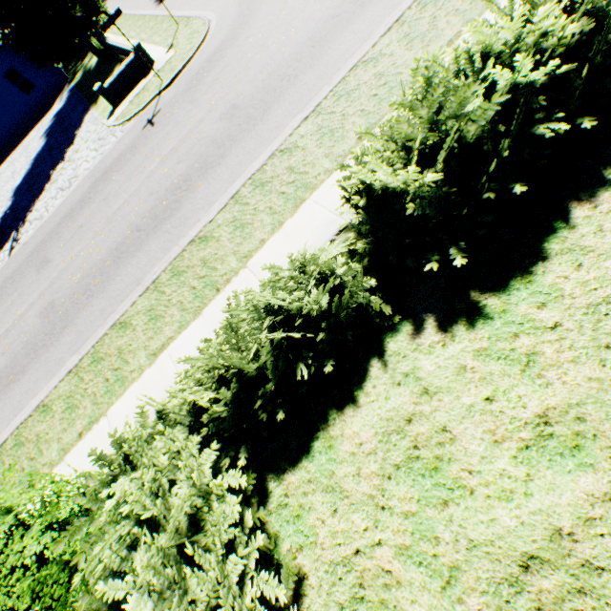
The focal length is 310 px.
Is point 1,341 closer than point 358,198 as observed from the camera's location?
No

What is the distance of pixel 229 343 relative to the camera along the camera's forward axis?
4.45m

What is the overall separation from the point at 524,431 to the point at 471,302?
5.03ft

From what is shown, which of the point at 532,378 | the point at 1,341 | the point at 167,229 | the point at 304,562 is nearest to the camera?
the point at 532,378

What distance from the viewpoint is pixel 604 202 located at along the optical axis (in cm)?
362

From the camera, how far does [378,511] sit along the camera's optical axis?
11.2ft

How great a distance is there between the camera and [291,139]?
684cm

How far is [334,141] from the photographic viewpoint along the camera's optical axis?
6141mm

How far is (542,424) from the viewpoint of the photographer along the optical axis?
10.1 ft

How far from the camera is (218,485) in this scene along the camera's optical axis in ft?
12.3

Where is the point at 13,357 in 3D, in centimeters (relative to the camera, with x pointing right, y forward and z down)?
(-863, 904, 154)

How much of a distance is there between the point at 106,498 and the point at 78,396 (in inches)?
147

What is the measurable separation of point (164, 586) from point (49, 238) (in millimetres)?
13076

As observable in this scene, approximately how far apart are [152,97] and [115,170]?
3699 mm

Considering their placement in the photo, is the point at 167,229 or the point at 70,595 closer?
the point at 70,595

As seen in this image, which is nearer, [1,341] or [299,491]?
[299,491]

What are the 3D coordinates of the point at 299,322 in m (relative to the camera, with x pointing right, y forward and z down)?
(-0.08, 3.88, 0.21)

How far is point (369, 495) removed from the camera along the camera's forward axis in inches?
139

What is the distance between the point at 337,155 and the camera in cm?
594

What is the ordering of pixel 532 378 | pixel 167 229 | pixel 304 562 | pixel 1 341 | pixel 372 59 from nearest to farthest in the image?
pixel 532 378
pixel 304 562
pixel 372 59
pixel 167 229
pixel 1 341

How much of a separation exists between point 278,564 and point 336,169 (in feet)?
17.2

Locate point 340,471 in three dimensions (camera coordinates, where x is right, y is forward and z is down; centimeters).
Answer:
(43, 377, 204)

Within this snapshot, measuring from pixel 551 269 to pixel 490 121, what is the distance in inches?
76.6
